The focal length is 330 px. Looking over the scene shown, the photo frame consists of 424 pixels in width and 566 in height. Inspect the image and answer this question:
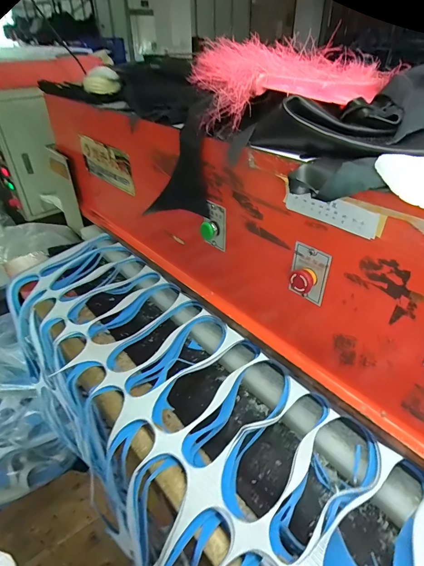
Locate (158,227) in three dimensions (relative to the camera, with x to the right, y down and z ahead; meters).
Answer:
(-0.144, -0.149, 0.897)

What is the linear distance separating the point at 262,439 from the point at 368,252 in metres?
0.349

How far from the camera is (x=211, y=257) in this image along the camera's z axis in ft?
2.774

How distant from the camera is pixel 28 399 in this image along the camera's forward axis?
3.703 feet

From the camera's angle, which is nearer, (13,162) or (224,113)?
(224,113)

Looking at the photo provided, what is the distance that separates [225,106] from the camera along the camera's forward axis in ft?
1.530

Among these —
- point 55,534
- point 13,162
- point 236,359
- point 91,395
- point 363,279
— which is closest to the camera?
point 363,279

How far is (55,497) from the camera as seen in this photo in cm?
124.2

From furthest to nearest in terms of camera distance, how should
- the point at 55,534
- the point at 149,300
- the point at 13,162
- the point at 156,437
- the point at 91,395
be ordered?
the point at 13,162, the point at 55,534, the point at 149,300, the point at 91,395, the point at 156,437

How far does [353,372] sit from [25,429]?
42.87 inches

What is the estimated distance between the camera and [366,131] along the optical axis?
454 mm

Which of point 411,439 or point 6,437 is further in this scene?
point 6,437

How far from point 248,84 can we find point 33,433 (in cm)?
123.7

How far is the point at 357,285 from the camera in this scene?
44.6cm

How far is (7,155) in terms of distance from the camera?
168.2cm

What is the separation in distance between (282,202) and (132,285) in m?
0.487

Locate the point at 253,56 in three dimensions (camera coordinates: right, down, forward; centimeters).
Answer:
(5.8, -31.9, 46.8)

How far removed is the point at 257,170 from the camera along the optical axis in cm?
49.9

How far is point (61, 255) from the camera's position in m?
0.914

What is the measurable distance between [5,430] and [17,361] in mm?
308

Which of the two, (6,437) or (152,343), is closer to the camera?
(152,343)

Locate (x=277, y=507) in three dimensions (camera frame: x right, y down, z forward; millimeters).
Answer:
(81, 277, 411)

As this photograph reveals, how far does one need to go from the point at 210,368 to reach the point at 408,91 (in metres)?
0.577
